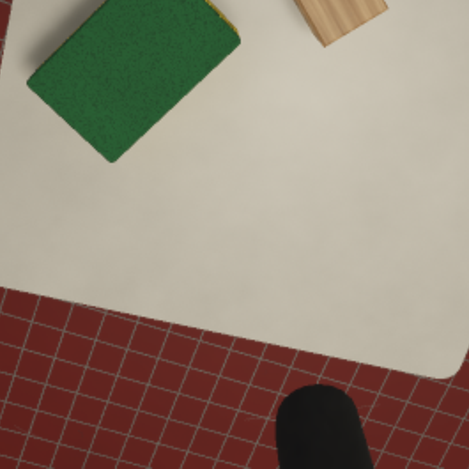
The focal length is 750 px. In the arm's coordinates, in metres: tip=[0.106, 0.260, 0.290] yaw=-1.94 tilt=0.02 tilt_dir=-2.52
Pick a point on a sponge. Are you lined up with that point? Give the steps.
Sponge: pixel (135, 57)
Spot straight below the gripper: (144, 73)
Offset right in the image ~ -0.004 m
Offset up in the image ~ 0.008 m
Image right, in the arm's axes = (cos(yaw), sin(yaw)) = (cos(-1.94), sin(-1.94)) = (-0.361, -0.933)
Image up, in the arm's axes = (-sin(yaw), cos(yaw)) = (0.933, -0.361)
Move = offset right * image right + offset up * image up = -0.004 * (-0.361, -0.933) + 0.008 * (0.933, -0.361) = (0.009, 0.001) m
New position = tip + move = (0.106, 0.260) + (0.009, 0.001) = (0.115, 0.261) m
Length of the move = sqrt(0.009**2 + 0.001**2) = 0.009 m
Lined up (within 0.02 m)? 0.009 < 0.02, so yes
